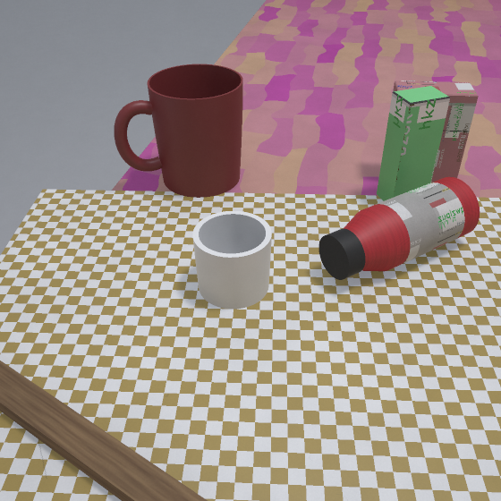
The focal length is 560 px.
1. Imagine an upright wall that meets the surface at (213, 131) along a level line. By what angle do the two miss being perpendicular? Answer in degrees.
88
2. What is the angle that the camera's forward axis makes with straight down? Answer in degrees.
52
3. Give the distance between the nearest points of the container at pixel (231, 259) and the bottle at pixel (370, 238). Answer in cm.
3.3
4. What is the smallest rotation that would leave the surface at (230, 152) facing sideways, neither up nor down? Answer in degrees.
3
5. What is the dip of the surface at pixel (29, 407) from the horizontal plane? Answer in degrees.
0
